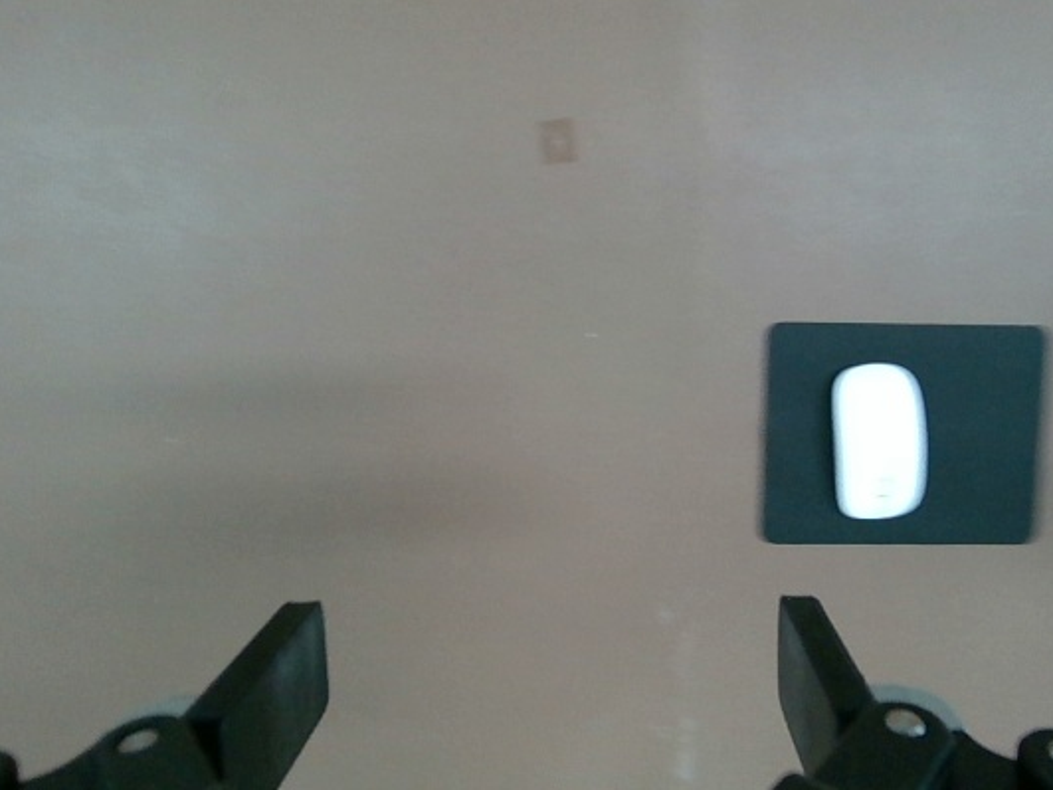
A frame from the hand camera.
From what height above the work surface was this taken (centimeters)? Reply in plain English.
It's 53.3 cm up.

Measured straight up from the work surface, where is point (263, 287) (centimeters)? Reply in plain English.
It's 0.0 cm up.

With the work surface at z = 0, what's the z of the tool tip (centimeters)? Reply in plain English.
The drop is 37.7 cm.

